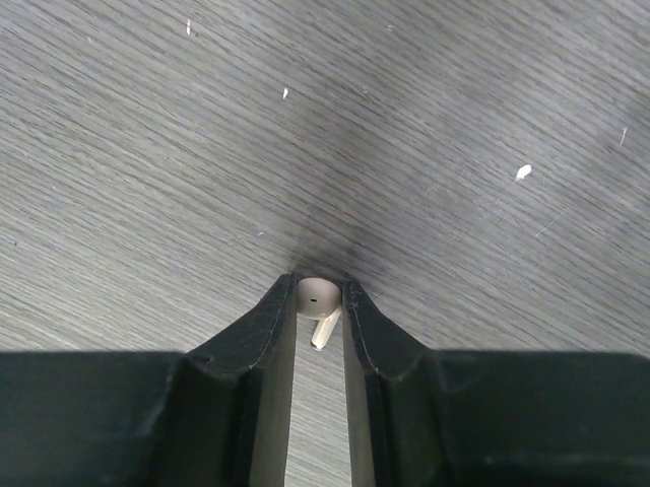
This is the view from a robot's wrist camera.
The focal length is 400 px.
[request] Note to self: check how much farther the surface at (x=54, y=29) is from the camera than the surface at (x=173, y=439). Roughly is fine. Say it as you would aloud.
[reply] Eight centimetres.
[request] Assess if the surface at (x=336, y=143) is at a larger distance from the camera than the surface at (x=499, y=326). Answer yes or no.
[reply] No.
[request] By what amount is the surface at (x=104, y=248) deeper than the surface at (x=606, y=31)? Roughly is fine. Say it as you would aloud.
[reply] Four centimetres.
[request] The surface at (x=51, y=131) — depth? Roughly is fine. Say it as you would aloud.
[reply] Fourteen centimetres.
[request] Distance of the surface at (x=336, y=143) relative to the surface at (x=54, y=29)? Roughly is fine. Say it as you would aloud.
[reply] Ten centimetres.
